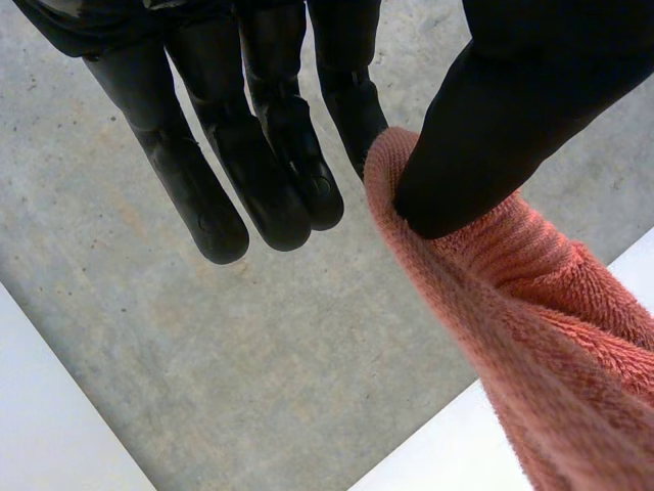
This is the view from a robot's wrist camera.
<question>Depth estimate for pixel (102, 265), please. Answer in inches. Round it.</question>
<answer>26 inches.</answer>
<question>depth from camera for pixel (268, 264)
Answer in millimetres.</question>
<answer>691 millimetres.</answer>
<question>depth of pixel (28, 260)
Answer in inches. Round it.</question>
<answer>26 inches.</answer>
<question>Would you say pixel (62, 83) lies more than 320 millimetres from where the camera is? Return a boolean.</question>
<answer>True</answer>
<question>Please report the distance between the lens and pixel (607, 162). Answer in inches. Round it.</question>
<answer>30 inches.</answer>
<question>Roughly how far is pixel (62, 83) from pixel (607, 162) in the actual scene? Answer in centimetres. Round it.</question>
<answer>100 centimetres.</answer>
